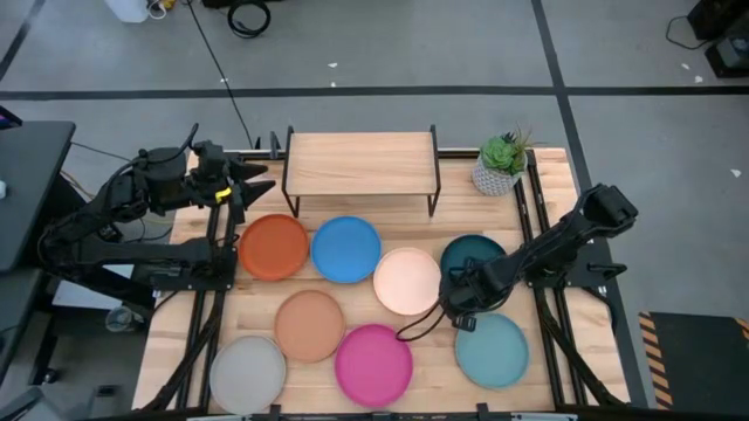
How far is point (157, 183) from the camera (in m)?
0.591
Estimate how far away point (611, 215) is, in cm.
67.0
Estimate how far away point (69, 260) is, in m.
0.714
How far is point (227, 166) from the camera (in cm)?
73.9
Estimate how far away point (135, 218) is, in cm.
64.1
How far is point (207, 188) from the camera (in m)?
0.673
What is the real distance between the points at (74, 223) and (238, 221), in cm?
28.8
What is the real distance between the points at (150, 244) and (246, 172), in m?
0.314
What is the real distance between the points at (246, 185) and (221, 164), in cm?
5.6
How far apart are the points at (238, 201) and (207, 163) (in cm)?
8.5
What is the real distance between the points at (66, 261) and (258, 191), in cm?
39.4
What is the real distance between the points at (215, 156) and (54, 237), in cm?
33.6
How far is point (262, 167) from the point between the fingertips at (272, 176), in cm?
2.8
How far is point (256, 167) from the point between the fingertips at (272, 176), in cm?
3.5
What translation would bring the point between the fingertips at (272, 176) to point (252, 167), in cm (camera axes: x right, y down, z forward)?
-3.9, -1.6, -0.3
